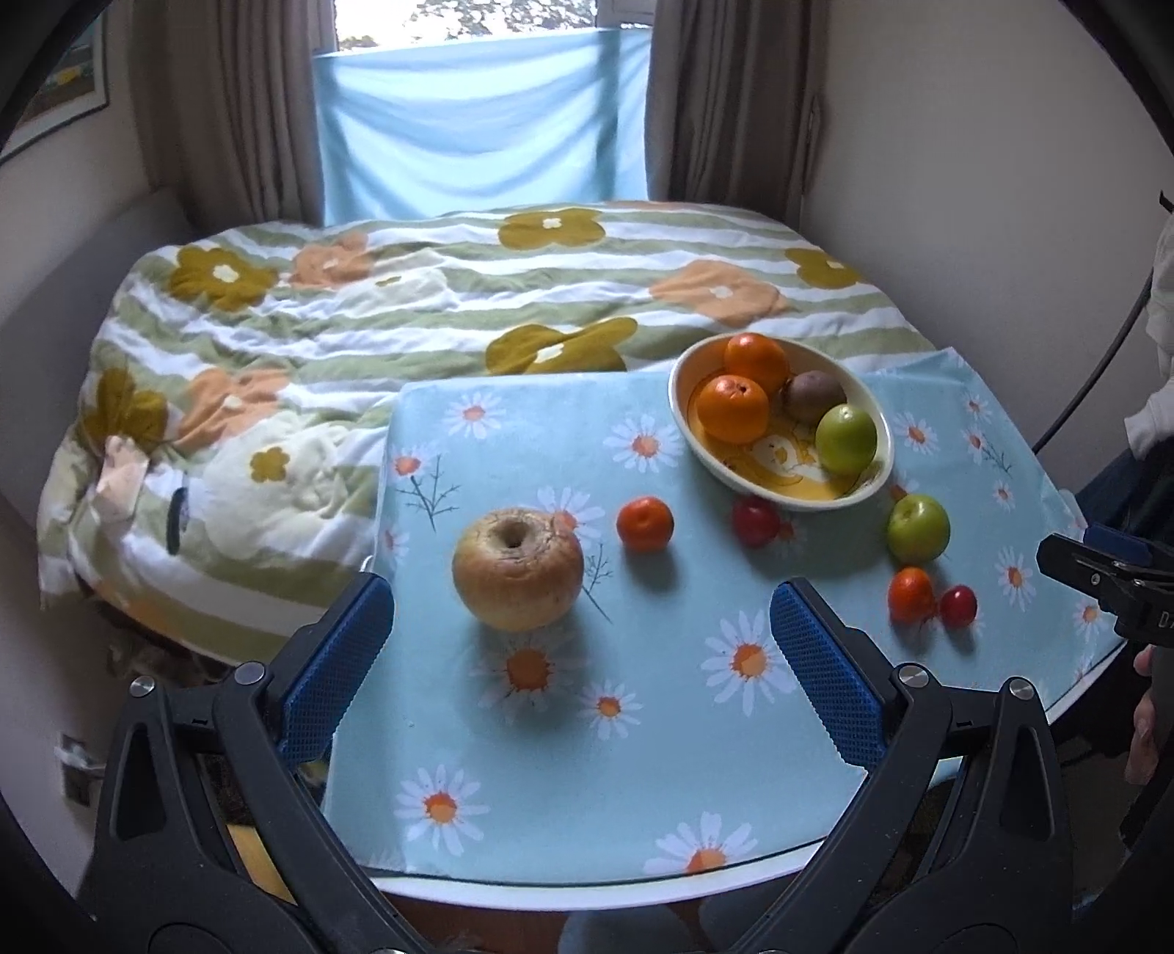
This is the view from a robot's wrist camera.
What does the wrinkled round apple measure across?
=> 2.8 inches
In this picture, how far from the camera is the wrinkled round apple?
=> 8.5 inches
